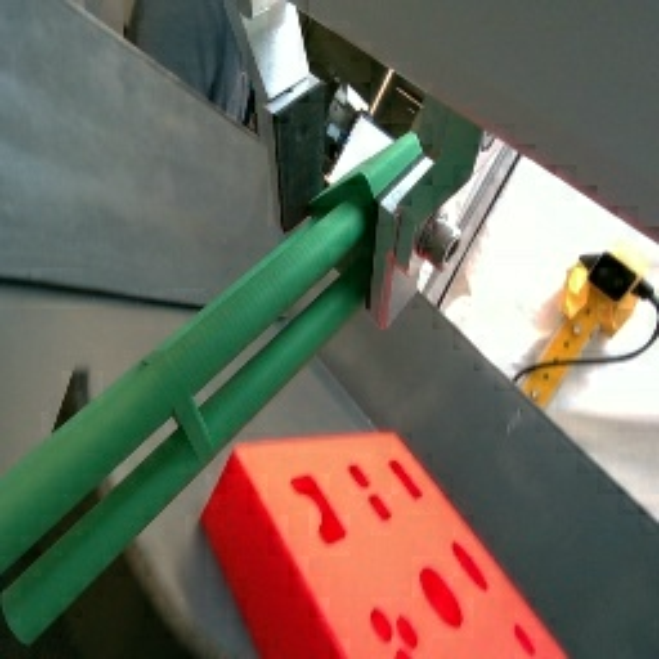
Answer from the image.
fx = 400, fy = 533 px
Prompt: Could you figure out which of pixel 626,534 and pixel 34,153 is farther away?
A. pixel 34,153
B. pixel 626,534
Response: B.

Prompt: Could you figure out which of pixel 619,557 and pixel 487,608 is farther away?
A. pixel 619,557
B. pixel 487,608
Response: A.

Prompt: Could you figure out which of pixel 83,384 and pixel 544,444 is farther away?
A. pixel 544,444
B. pixel 83,384
Response: A.

Prompt: What distance separates pixel 505,616 from the camera?
A. 0.316 m
B. 0.170 m
Response: A.

Prompt: dist pixel 626,534 to pixel 34,153?
A. 0.643 m
B. 1.183 m
C. 2.176 m
D. 4.005 m
Response: A.

